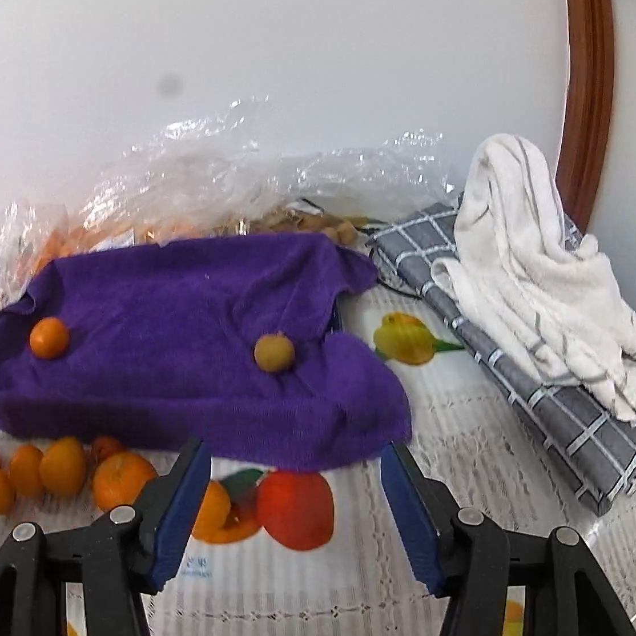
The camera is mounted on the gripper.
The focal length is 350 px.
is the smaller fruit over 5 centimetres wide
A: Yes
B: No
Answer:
B
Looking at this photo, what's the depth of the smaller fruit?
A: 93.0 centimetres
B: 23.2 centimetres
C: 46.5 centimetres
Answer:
B
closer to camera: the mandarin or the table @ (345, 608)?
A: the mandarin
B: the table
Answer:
B
